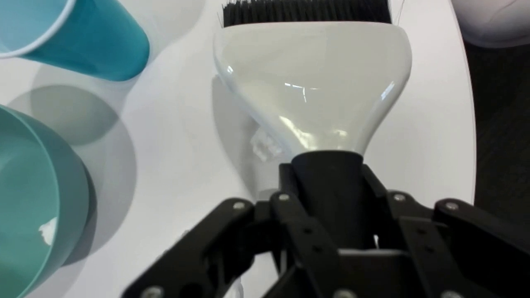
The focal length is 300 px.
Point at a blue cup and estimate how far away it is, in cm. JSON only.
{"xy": [99, 37], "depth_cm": 21.6}
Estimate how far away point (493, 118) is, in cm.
100.8
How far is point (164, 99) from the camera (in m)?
0.296
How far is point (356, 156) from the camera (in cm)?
14.9
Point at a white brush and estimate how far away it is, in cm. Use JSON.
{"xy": [319, 74], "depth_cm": 16.1}
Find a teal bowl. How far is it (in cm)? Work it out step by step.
Position in the image: (71, 186)
Edges: (44, 125), (44, 279)
Size in the image = 279 - 125 = 154 px
Actual size: about 12.0 cm
Distance from the camera = focal length * actual size / size in the image = 300 * 12.0 / 154 = 23.4 cm
